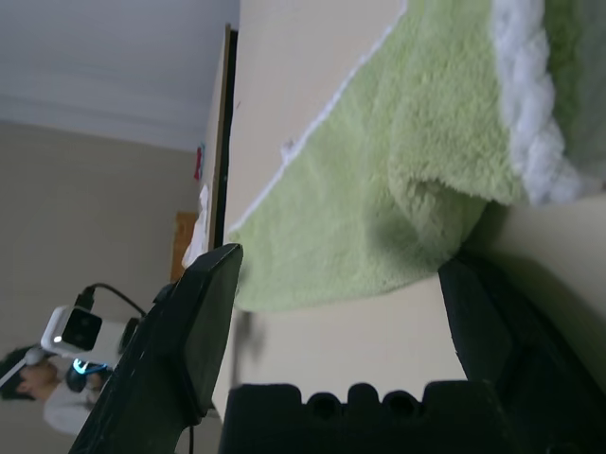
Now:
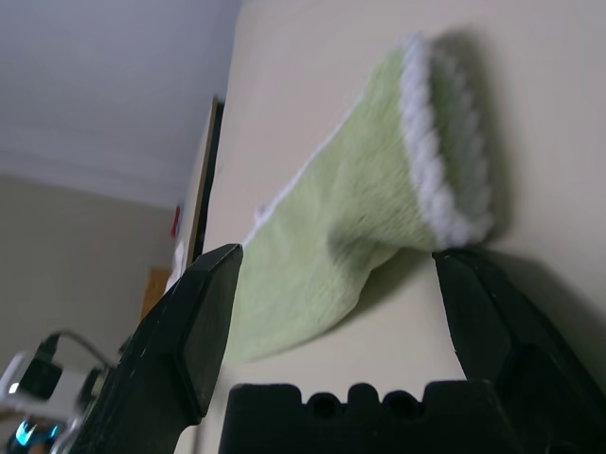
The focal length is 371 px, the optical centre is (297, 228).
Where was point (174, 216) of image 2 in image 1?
[196, 158]
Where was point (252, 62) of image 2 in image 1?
out of view
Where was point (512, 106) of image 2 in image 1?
out of view
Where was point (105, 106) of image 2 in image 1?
[114, 45]
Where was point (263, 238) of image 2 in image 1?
[293, 177]
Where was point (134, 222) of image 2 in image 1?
[157, 167]
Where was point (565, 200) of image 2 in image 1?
out of view
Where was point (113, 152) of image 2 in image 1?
[128, 95]
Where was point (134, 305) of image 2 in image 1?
[165, 248]
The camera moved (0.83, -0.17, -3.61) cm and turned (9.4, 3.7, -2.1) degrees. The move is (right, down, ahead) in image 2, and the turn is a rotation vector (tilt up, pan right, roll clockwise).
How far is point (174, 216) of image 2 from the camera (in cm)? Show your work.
Match in image 1: (196, 158)
Lens distortion: small
Corrected for the turn = (196, 158) rotated by (-9.4, -3.7, 2.1) degrees = (173, 215)
Shift in x = 173 - 174 = -1 px, too small to triangulate
Depth by eye ~ 254.1 cm
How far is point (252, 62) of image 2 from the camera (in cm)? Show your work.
Match in image 1: out of view, so can't triangulate
Depth by eye ~ 71.5 cm
